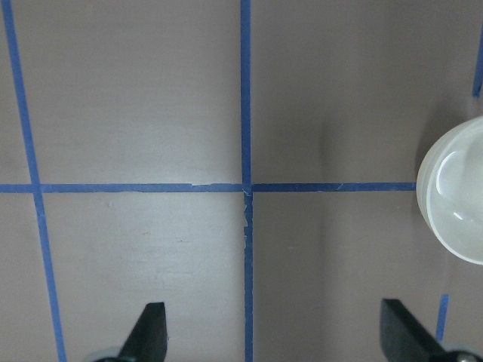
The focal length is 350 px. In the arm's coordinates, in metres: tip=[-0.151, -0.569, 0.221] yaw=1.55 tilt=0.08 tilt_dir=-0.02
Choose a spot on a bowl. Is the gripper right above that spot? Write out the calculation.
Bowl: pixel (456, 200)
Going straight down, the gripper lands at: (255, 192)
Offset right in the image ≈ 0.224 m
Offset up in the image ≈ -0.013 m
Image right, in the arm's axes = (cos(yaw), sin(yaw)) = (cos(1.55), sin(1.55)) = (0.021, 1.000)
Image up, in the arm's axes = (-sin(yaw), cos(yaw)) = (-1.000, 0.021)
Move = offset right × image right + offset up × image up = 0.224 × (0.021, 1.000) + (-0.013) × (-1.000, 0.021) = (0.018, 0.224) m
Goal = tip + move = (-0.151, -0.569) + (0.018, 0.224) = (-0.133, -0.345) m
Distance to move = √(0.018² + 0.224²) = 0.225 m
Lined up (within 0.02 m)? 0.225 ≥ 0.02, so no
